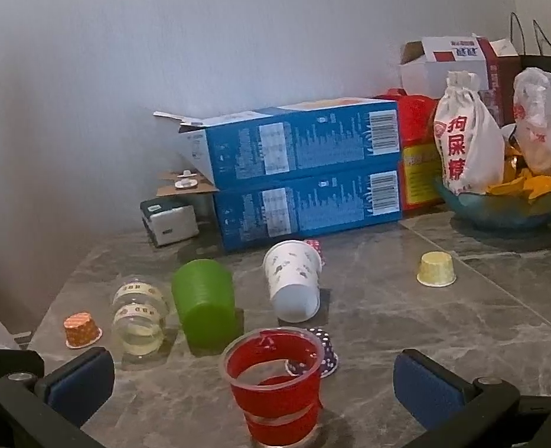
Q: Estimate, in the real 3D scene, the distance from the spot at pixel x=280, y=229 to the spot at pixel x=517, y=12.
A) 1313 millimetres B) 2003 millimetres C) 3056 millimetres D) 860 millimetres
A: D
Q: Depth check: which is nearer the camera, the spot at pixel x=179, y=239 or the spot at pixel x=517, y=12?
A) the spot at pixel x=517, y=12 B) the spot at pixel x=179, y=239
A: B
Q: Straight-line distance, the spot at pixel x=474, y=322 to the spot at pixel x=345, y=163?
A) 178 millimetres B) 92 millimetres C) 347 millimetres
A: C
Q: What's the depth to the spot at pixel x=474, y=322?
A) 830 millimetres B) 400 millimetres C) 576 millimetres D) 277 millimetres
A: B
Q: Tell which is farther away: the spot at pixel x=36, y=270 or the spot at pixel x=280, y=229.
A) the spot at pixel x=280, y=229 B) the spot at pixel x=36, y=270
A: B
